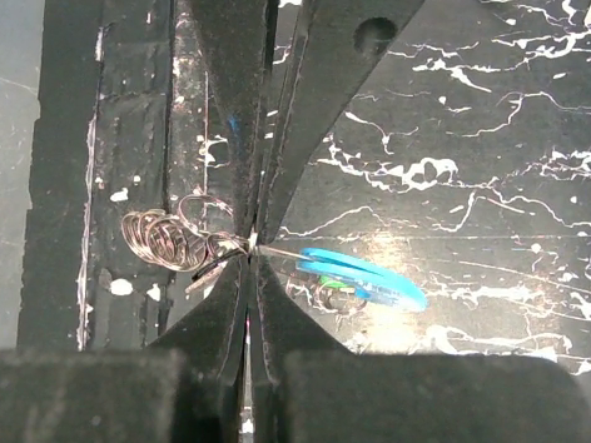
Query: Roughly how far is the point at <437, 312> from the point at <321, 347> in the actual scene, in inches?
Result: 12.8 in.
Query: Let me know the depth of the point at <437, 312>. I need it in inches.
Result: 15.1 in.
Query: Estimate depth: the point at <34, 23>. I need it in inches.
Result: 16.8 in.
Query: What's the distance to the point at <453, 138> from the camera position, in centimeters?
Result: 40.4 cm.
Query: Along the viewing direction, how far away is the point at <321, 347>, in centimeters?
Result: 8.1 cm.
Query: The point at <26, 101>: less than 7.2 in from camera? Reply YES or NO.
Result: NO.
